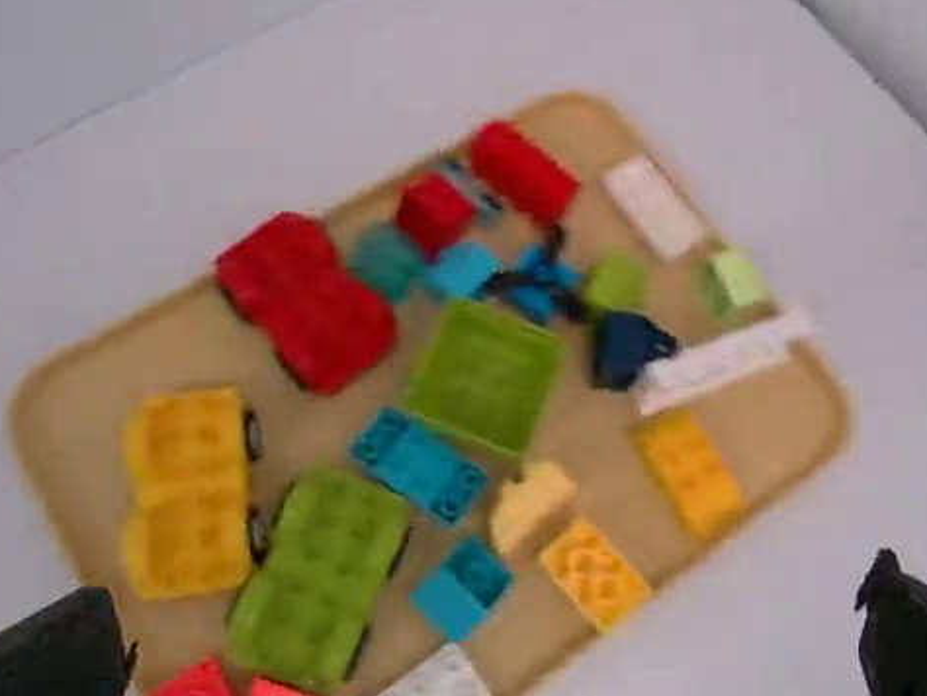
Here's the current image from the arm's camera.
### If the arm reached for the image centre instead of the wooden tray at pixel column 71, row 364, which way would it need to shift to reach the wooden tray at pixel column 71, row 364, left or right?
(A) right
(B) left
B

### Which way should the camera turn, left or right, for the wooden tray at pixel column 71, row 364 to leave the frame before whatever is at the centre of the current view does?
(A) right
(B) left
A

